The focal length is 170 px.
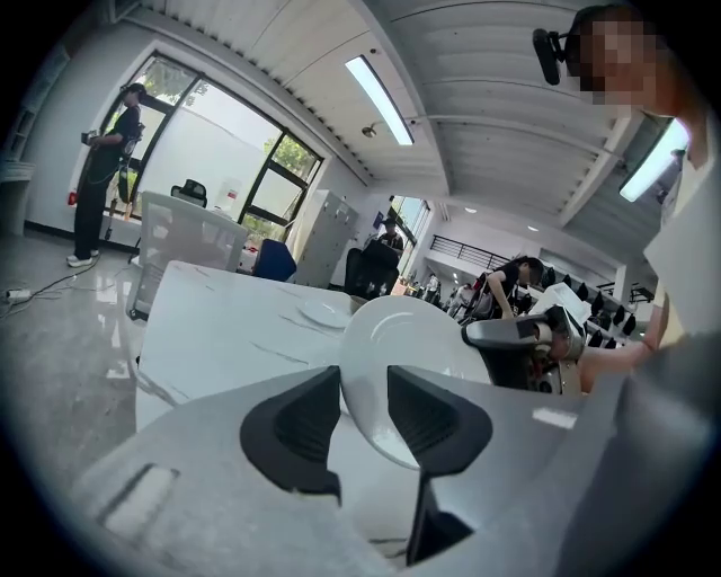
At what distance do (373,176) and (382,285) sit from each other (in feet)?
10.977

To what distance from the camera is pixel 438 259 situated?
17.731ft

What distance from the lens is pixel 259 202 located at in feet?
8.113

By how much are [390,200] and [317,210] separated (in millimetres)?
2746

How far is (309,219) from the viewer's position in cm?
276.5

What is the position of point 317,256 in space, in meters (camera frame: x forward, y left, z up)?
(2.964, 0.831, 0.493)

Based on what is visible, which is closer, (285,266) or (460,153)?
(285,266)

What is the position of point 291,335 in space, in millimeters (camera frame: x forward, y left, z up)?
(291, 132, -94)

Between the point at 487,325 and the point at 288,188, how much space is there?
11.578 feet

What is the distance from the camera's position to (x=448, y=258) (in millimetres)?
5214

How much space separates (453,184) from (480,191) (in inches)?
19.33

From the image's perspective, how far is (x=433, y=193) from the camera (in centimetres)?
286.2

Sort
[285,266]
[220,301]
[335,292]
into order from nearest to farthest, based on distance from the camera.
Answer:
[220,301] → [335,292] → [285,266]

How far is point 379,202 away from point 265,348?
4.698 meters

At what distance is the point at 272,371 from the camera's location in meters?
0.189

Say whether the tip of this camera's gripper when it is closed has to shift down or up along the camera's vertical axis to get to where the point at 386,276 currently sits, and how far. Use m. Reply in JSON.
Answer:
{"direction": "up", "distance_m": 0.116}

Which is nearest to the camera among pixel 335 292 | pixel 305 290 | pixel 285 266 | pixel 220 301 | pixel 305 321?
pixel 220 301

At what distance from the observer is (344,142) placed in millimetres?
2671

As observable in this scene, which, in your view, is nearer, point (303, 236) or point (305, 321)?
point (305, 321)

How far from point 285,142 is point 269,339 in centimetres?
349.3

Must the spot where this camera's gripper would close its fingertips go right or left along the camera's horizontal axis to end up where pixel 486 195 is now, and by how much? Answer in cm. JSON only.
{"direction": "right", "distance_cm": 207.5}

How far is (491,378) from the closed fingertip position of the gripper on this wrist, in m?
0.154

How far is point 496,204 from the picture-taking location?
7.353ft

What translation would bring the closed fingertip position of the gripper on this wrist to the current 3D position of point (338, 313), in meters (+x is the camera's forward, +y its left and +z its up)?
(0.401, 0.084, -0.039)

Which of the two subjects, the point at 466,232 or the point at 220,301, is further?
the point at 466,232

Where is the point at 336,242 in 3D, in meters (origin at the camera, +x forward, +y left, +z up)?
(3.189, 0.523, 0.788)

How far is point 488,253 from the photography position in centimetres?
455.5
